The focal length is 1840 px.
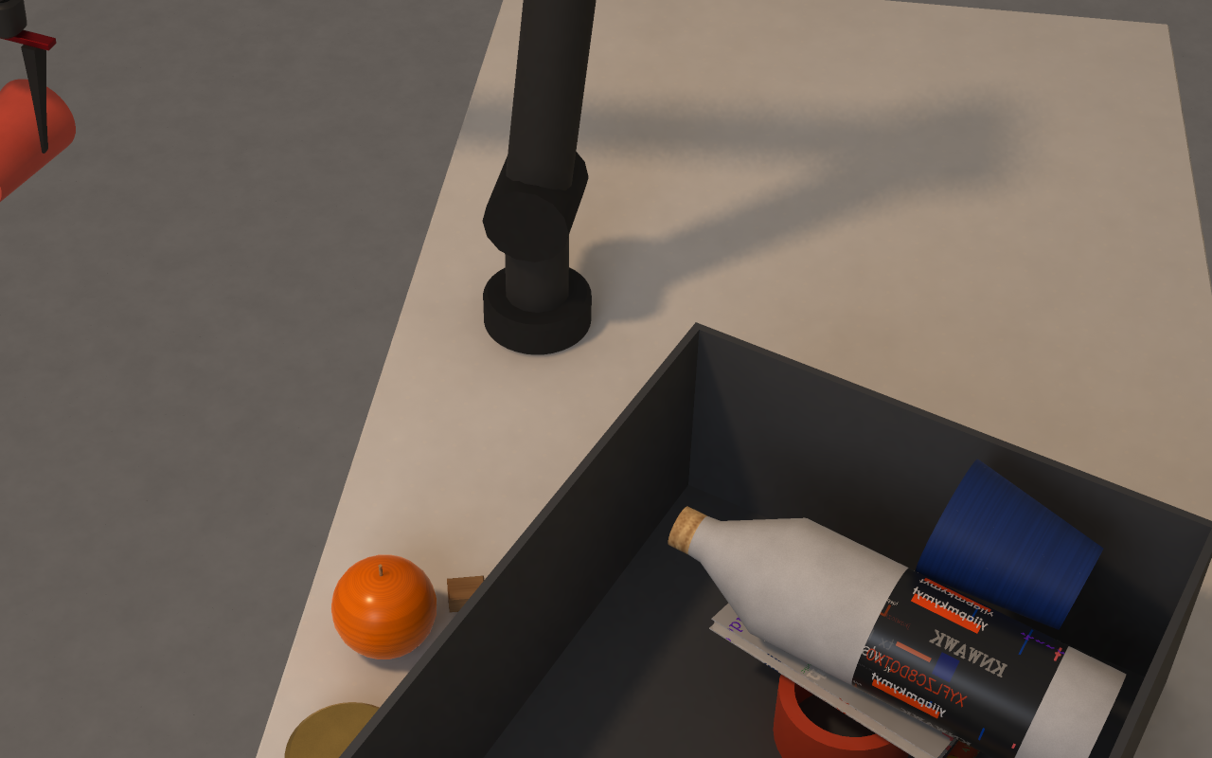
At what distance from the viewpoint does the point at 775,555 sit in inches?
48.31

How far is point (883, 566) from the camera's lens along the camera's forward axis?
1227 mm

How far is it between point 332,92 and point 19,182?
1870 mm

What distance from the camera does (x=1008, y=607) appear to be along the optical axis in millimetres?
1231

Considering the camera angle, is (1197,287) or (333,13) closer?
(1197,287)

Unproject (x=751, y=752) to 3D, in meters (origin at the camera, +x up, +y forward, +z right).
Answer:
(-0.263, 1.298, 0.102)

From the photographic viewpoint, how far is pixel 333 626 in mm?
1377

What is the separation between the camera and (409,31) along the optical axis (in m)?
3.593

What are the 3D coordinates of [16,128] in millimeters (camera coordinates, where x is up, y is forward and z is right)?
(217, 1598, -511)

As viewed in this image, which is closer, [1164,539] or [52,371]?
[1164,539]

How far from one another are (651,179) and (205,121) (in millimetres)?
1778

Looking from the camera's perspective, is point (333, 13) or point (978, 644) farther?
point (333, 13)

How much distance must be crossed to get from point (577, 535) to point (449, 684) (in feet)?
0.534

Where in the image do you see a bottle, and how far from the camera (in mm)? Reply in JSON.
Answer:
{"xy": [904, 637], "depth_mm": 1196}

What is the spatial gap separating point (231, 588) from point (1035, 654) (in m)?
1.592

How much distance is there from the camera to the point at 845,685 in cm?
125.8

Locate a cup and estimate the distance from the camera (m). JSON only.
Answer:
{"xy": [1008, 550], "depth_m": 1.209}

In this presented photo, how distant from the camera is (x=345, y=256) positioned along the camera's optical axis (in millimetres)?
3090

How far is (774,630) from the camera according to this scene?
48.52 inches
